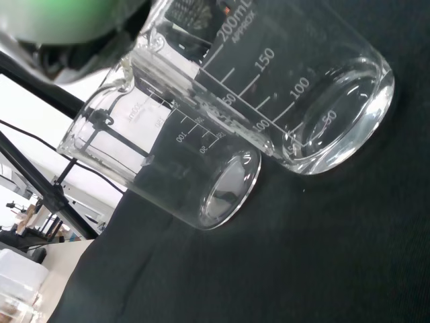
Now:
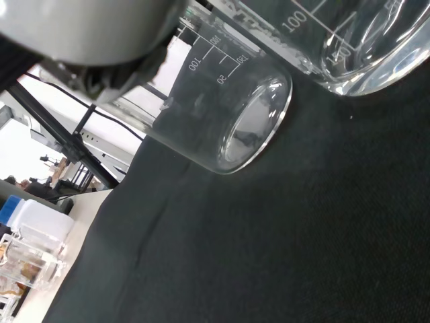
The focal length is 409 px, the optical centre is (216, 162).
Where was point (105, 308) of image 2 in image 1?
out of view
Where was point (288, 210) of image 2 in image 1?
[258, 262]
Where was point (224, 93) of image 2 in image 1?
[205, 161]
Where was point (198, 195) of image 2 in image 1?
[181, 248]
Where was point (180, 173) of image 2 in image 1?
[163, 227]
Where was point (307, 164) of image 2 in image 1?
[272, 226]
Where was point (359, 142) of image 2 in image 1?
[310, 211]
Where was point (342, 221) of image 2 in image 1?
[297, 272]
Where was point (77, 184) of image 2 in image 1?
[44, 232]
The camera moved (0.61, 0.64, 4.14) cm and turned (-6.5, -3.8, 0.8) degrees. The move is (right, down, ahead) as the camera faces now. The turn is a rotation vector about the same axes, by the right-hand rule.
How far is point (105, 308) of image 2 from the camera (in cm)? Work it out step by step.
In image 1: out of view, so can't triangulate
Depth by eye ≈ 27.0 cm
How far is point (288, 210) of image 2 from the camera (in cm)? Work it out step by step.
In image 1: (258, 262)
Lens distortion: small
With the camera's turn undone = (258, 262) rotated by (6.5, 3.8, -0.8) degrees = (286, 214)
Shift in y = 214 − 210 = 4 px, too small to triangulate
Depth by eye ≈ 14.2 cm
